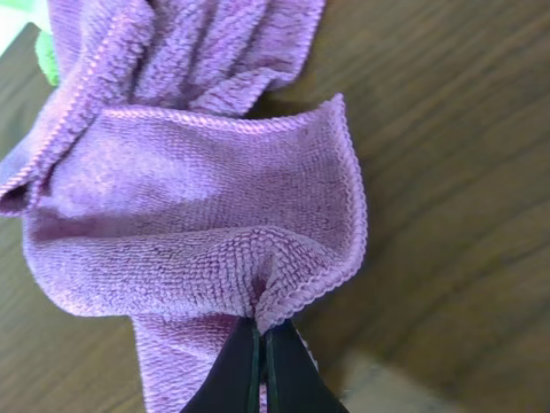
Can you tell how far point (331, 364) is from the camera?
1) 12 cm
2) 25 cm
Answer: 1
From the camera's point of view, is point (197, 139) more than 22 cm away?
1) No
2) Yes
Answer: 1
At what distance from the camera does point (180, 46) appear?
1) 13 cm
2) 9 cm
Answer: 1
